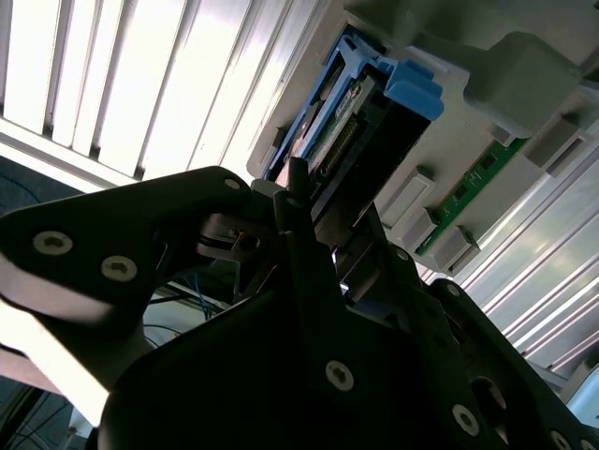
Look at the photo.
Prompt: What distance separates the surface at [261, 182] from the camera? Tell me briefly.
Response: Estimated at 5.2 inches.

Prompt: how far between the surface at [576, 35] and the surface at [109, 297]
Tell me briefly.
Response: It comes to 12.0 inches.

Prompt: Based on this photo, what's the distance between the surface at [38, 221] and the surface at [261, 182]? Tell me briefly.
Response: About 2.9 inches apart.

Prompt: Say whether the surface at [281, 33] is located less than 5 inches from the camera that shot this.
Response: no

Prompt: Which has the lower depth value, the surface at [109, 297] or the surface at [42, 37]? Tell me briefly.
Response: The surface at [109, 297], by the look of it.

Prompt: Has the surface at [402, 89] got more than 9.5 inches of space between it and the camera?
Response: no

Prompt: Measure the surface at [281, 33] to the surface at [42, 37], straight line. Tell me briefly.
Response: Roughly 6.9 inches in a straight line.

